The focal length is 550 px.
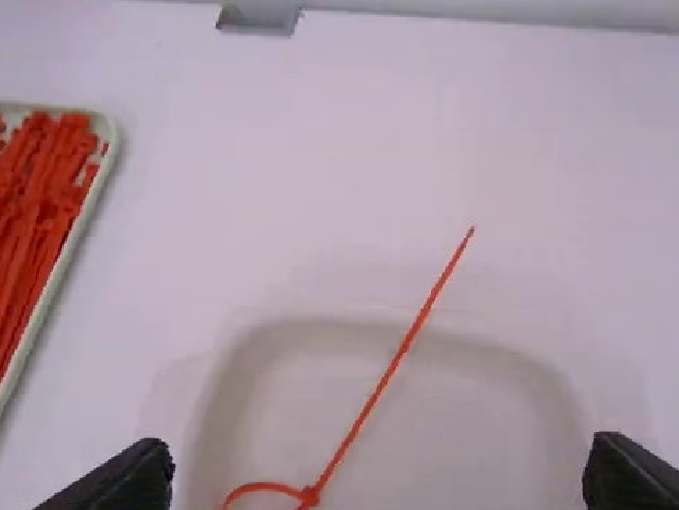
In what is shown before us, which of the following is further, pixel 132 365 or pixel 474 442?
pixel 132 365

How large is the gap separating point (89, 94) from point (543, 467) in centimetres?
40.4

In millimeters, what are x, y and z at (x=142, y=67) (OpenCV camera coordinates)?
(-152, -145, 434)

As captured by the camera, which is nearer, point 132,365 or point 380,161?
point 132,365

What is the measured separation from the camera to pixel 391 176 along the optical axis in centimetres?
36.1

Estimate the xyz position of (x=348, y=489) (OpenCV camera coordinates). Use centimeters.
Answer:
(0.5, 11.9, 27.2)

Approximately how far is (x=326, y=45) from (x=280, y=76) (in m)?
0.046

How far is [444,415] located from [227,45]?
32.5cm

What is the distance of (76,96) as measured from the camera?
0.427 m

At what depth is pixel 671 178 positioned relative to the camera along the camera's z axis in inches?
13.22

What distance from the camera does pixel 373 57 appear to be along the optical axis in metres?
0.413

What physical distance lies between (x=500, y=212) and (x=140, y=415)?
9.59 inches

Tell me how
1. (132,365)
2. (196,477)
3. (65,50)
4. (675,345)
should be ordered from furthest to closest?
(65,50)
(132,365)
(675,345)
(196,477)

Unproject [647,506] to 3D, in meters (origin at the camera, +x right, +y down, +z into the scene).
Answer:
(0.042, 0.034, 0.070)

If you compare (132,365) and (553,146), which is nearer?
(132,365)

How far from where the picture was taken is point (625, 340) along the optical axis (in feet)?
0.958

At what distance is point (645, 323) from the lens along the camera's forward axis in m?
0.295

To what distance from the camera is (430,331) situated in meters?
0.276

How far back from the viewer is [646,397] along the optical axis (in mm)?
277

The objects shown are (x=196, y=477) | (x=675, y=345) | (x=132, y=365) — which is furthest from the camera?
(x=132, y=365)

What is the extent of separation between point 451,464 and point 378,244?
13.6cm

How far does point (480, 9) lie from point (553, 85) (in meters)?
0.096

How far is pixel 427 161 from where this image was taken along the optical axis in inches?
14.29
